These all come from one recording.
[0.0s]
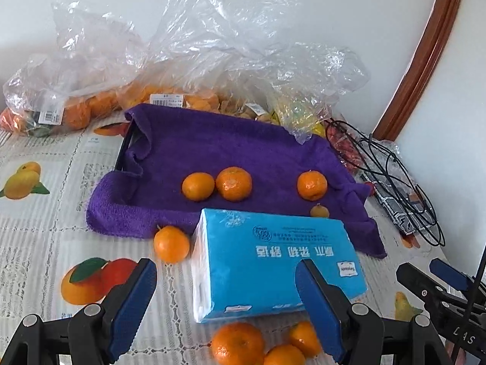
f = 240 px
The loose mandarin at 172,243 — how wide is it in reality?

Measured across, the loose mandarin at 172,243 comes to 34 millimeters.

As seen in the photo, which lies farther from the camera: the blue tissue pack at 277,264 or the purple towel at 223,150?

Of the two, the blue tissue pack at 277,264 and the purple towel at 223,150, the farther is the purple towel.

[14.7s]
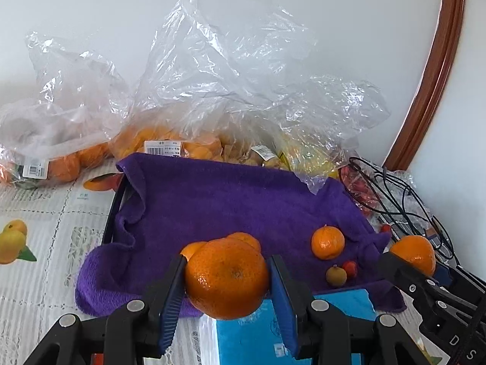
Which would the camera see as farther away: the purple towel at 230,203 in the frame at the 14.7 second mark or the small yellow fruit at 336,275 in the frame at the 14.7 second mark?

From the camera's viewpoint, the farther of the purple towel at 230,203 in the frame at the 14.7 second mark and the small yellow fruit at 336,275 in the frame at the 14.7 second mark is the purple towel.

